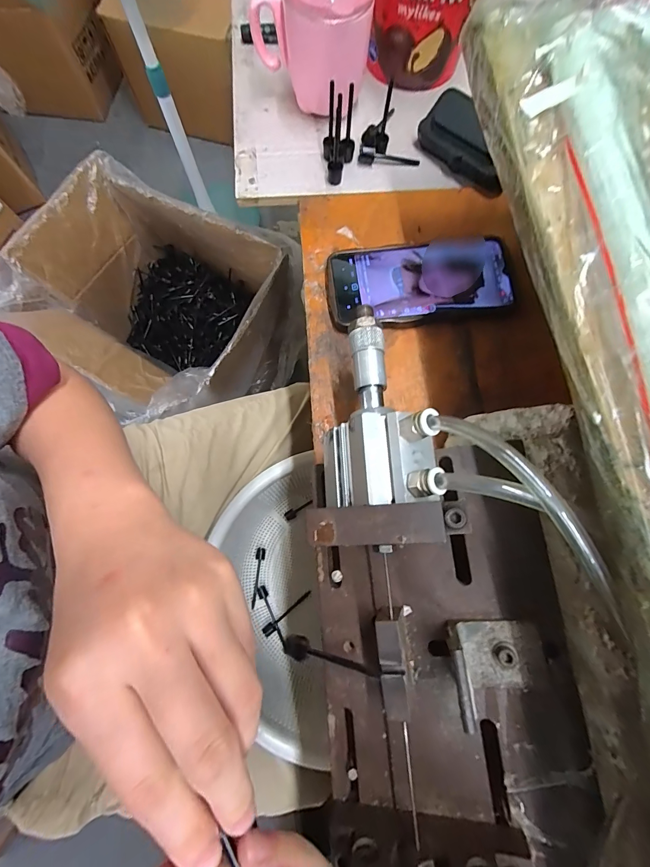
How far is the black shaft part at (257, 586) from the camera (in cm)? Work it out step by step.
Edge pixels: (259, 546), (254, 609)
Physical size parallel to the image plane ≈ 9.6 cm
Apparent size = √((259 − 254)² + (609 − 546)²) = 63 px
Focal length ≈ 340 px
Distance = focal length × physical size / apparent size = 340 × 9.6 / 63 = 51.8 cm
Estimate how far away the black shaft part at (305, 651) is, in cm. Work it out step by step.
Edge pixels: (284, 639), (402, 676)
Physical size parallel to the image plane ≈ 7.9 cm
Apparent size = √((402 − 284)² + (676 − 639)²) = 124 px
Distance = focal length × physical size / apparent size = 340 × 7.9 / 124 = 21.7 cm
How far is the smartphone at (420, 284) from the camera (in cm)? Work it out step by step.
Edge pixels: (327, 294), (510, 274)
Physical size parallel to the image plane ≈ 16.7 cm
Apparent size = √((510 − 327)² + (294 − 274)²) = 184 px
Distance = focal length × physical size / apparent size = 340 × 16.7 / 184 = 30.9 cm
